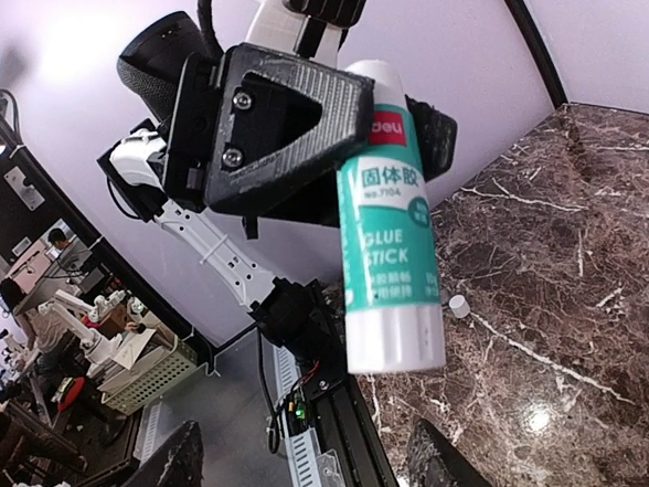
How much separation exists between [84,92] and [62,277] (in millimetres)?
522

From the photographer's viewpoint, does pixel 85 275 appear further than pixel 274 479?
Yes

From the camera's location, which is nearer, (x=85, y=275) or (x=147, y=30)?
(x=147, y=30)

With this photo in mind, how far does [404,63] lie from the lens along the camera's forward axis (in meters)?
0.667

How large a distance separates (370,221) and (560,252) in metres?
0.481

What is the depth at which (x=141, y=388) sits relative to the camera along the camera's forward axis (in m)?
0.773

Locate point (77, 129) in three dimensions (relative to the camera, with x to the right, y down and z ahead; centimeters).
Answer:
(-45.9, -21.6, 58.2)

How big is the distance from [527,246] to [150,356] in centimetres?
75.3

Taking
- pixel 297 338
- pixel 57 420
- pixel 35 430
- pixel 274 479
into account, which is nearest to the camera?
pixel 274 479

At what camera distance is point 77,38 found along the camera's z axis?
52.0 centimetres

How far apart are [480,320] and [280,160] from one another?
1.423 ft

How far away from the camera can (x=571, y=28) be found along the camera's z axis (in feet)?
1.889

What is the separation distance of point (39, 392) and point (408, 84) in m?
3.699

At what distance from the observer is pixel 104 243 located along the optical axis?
26.01 inches

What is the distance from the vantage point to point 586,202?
47.8cm

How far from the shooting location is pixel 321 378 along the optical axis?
542mm

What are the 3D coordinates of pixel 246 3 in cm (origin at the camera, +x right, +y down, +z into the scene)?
(-13.3, -42.8, 57.2)

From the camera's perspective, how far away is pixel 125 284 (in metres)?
0.696

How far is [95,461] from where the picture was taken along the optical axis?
216.4cm

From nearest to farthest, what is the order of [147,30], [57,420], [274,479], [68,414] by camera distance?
1. [147,30]
2. [274,479]
3. [57,420]
4. [68,414]

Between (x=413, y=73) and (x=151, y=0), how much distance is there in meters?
0.512

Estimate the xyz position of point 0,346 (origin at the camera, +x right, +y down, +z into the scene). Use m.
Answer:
(-3.125, 0.997, 2.624)
